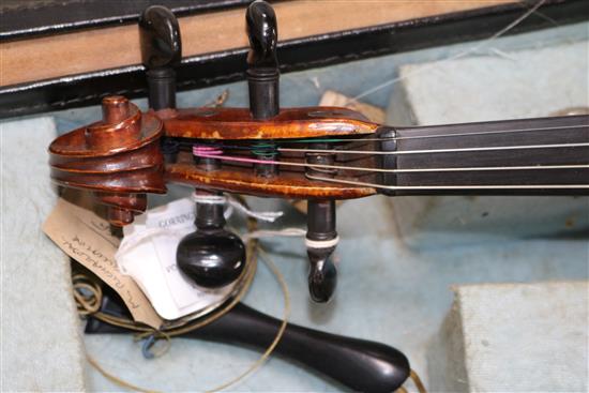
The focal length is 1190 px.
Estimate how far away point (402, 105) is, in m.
0.463
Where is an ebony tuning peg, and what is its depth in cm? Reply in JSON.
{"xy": [160, 54], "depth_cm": 39.8}
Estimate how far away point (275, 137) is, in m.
0.375
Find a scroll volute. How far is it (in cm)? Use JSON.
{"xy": [112, 159], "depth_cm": 37.5}
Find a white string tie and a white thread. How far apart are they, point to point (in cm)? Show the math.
White string tie: pixel (237, 206), depth ≈ 42.3 cm
White thread: pixel (274, 233), depth ≈ 42.6 cm
Offset across the image ≈ 1.7 cm
Depth offset = 42.6 − 42.3 = 0.3 cm
Straight-line distance = √(offset across the image² + depth offset²) = √(1.7² + 0.3²) = 1.7 cm
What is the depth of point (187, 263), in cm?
40.3
